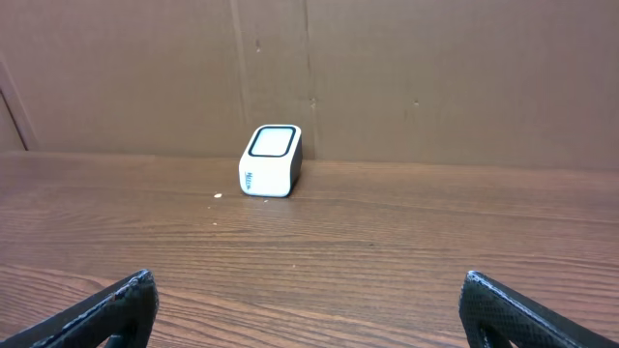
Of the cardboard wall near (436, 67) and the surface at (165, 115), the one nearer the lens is the cardboard wall near (436, 67).
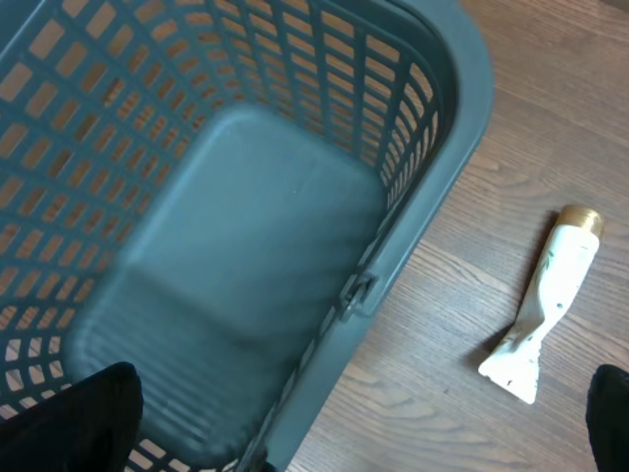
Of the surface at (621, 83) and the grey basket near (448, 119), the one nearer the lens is the grey basket near (448, 119).
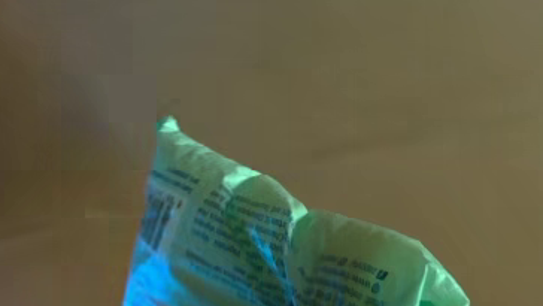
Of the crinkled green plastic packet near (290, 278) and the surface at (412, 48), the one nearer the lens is the crinkled green plastic packet near (290, 278).
